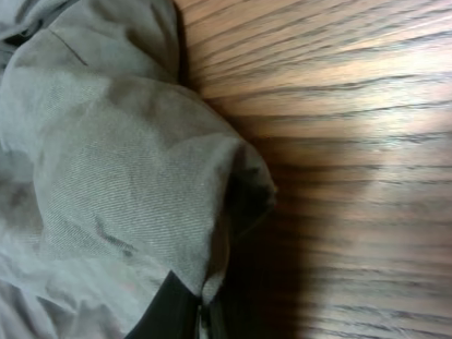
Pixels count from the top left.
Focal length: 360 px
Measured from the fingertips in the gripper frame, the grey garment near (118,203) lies 2.3 cm to the left, 1.4 cm up and 1.1 cm forward.
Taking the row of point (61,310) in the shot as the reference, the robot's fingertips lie above it.
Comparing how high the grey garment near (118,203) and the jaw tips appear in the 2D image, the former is higher.
